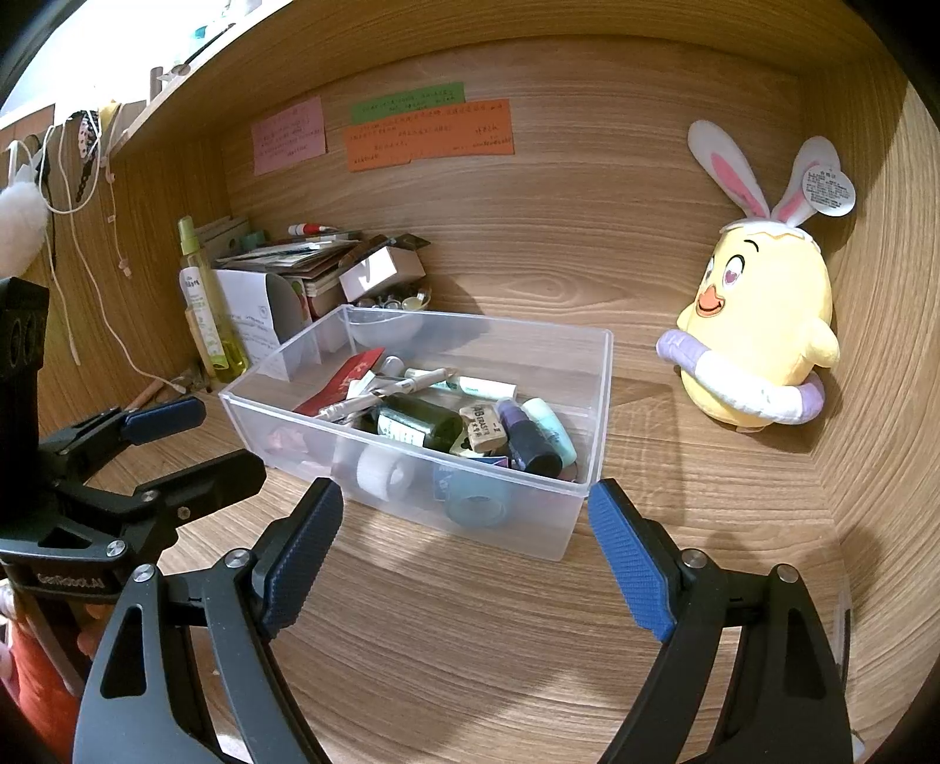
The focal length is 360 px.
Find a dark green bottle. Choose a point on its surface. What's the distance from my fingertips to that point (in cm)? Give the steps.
Where the fingertips would meet: pixel (466, 490), depth ≈ 12.9 cm
Dark green bottle: pixel (412, 420), depth ≈ 24.5 cm
Ahead = object depth - fingertip depth = 24.5 - 12.9 = 11.6 cm
Right of the fingertips ≈ -3.6 cm
Down from the fingertips ≈ -1.6 cm
Straight-line distance = sqrt(ahead^2 + right^2 + down^2) = sqrt(11.6^2 + (-3.6)^2 + (-1.6)^2) = 12.3 cm
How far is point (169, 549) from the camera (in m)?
0.194
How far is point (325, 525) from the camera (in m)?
0.092
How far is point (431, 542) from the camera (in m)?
0.210
